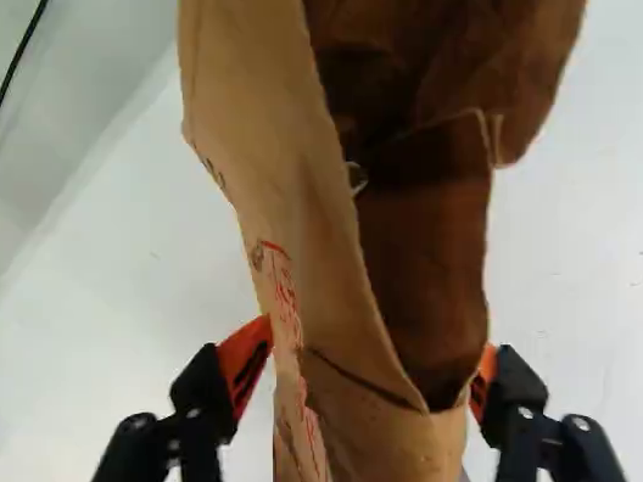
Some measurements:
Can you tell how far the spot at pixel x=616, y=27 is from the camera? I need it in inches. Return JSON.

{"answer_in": 10.7}

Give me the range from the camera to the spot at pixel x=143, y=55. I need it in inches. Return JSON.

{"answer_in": 13.7}

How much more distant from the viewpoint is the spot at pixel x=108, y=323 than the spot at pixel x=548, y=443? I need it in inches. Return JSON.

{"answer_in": 13.3}

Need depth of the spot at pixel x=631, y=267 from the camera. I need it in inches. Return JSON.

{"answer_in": 12.2}

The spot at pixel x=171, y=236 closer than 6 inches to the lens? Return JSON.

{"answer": false}

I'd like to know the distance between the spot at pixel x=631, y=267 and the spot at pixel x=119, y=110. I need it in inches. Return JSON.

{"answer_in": 24.7}

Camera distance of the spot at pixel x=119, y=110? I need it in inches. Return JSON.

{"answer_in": 14.4}

